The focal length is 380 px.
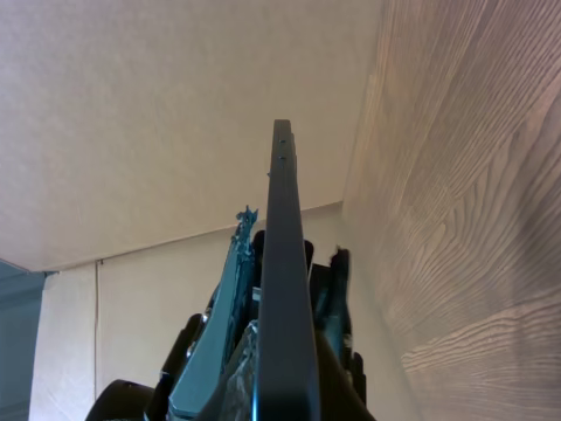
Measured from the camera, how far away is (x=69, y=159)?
1.904 ft

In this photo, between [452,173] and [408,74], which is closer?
[452,173]

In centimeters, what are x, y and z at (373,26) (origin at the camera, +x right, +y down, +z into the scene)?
(12.4, -24.4, 49.5)

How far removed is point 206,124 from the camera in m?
0.58

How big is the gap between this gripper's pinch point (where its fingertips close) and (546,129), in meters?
0.28

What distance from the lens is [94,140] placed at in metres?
0.56

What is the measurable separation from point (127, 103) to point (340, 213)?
60.4 centimetres

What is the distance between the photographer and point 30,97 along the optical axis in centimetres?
46.8

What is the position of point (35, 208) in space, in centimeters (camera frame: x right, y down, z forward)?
(-42.0, -0.3, 66.5)

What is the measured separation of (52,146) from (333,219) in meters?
0.67

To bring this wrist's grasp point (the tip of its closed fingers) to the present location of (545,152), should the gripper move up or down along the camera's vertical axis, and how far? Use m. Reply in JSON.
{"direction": "up", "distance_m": 0.079}

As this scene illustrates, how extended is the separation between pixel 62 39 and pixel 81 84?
0.209 feet

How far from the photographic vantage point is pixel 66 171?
602 mm

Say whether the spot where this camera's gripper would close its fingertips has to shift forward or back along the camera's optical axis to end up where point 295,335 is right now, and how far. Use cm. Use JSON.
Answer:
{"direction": "back", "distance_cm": 2.9}

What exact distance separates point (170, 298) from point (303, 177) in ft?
1.44

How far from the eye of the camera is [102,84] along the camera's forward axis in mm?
475

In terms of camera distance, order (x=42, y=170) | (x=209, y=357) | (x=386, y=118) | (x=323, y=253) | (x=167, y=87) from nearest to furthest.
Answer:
(x=209, y=357) → (x=167, y=87) → (x=386, y=118) → (x=42, y=170) → (x=323, y=253)

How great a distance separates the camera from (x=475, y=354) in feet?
1.57

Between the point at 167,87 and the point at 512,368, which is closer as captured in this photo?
the point at 512,368

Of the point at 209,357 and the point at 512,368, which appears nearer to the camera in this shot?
the point at 209,357

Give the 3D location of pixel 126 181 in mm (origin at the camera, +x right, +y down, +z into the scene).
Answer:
(-263, -49, 661)

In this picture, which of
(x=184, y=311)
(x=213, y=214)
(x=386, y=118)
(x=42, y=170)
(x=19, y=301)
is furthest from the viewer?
(x=19, y=301)

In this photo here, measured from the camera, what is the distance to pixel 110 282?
95.1cm

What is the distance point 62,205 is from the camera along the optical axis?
2.221 feet

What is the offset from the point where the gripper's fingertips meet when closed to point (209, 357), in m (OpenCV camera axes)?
(-0.034, 0.028, 0.067)

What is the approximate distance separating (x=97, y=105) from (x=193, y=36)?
16.2 centimetres

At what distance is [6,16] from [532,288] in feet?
1.86
